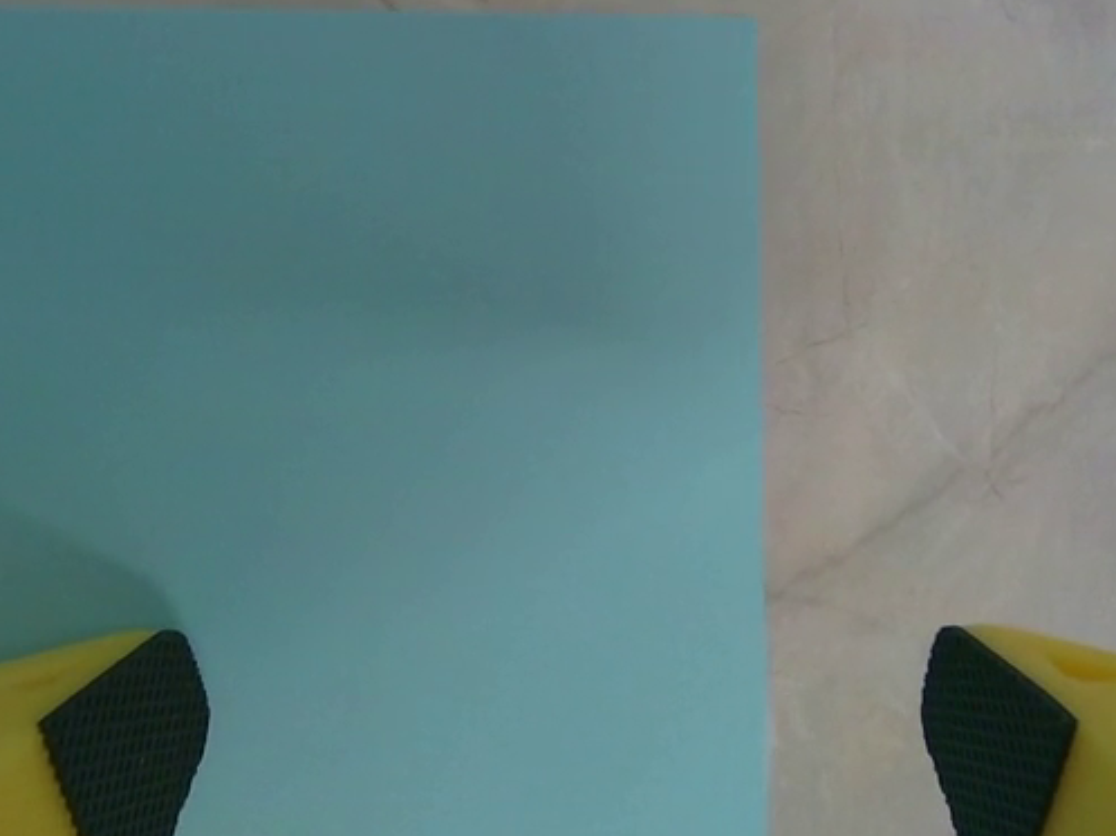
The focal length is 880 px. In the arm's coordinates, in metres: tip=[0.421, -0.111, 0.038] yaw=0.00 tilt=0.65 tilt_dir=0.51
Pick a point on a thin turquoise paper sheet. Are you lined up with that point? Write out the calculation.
Thin turquoise paper sheet: at (314, 341)
Where the gripper would land if lowered straight down: (462, 600)
Error right in the image ~ -0.018 m
Error up in the image ~ 0.034 m
Image right, in the arm's axes = (cos(yaw), sin(yaw)) = (cos(0.00), sin(0.00)) = (1.000, 0.000)
Image up, in the arm's axes = (-sin(yaw), cos(yaw)) = (0.000, 1.000)
Move = error right * image right + error up * image up = -0.018 * (1.000, 0.000) + 0.034 * (0.000, 1.000) = (-0.018, 0.034) m
New position = tip + move = (0.421, -0.111) + (-0.018, 0.034) = (0.403, -0.077) m
Distance to move = sqrt((-0.018)**2 + 0.034**2) = 0.038 m
Lined up (within 0.02 m)? 0.038 >= 0.02, so no
